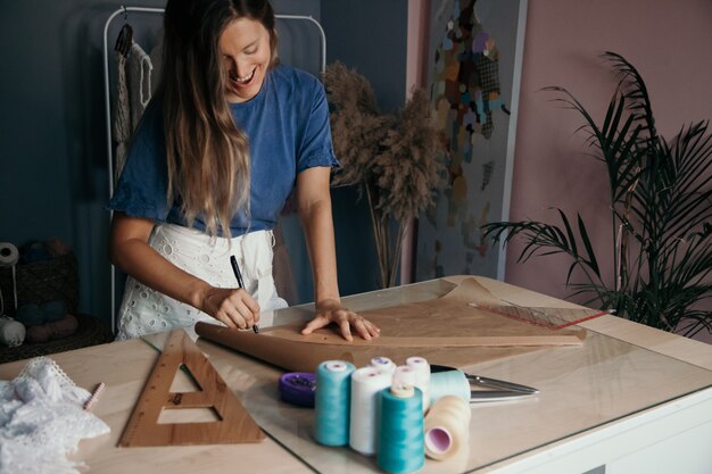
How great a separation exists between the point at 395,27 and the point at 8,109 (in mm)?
1852

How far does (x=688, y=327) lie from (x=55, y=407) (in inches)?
85.0

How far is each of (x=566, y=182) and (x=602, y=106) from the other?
0.32 m

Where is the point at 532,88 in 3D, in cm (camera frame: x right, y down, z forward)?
(70, -59, 308)

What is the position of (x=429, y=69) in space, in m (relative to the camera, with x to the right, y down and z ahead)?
(0.34, -0.78, 3.62)

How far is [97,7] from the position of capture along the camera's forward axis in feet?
12.2

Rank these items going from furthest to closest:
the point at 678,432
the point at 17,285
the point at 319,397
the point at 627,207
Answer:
the point at 17,285 > the point at 627,207 > the point at 678,432 > the point at 319,397

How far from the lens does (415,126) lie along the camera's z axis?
131 inches

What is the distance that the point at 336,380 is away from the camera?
1.09 m

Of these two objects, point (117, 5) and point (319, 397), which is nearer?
point (319, 397)

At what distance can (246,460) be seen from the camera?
1087 mm

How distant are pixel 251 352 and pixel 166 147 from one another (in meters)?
0.57

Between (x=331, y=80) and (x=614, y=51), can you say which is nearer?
(x=614, y=51)

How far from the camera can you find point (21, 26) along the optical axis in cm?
357

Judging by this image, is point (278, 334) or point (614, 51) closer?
point (278, 334)

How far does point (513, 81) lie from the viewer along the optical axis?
3.09 meters

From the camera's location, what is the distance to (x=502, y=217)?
320cm

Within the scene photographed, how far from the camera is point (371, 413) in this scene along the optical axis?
1077 millimetres

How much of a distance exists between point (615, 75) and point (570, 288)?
2.66ft

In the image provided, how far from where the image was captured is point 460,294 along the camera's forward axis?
1.90 metres

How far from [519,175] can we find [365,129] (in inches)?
27.8

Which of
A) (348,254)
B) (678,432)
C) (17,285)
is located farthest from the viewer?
(348,254)

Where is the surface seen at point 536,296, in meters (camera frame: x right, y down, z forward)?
(0.46, 0.15, 1.97)
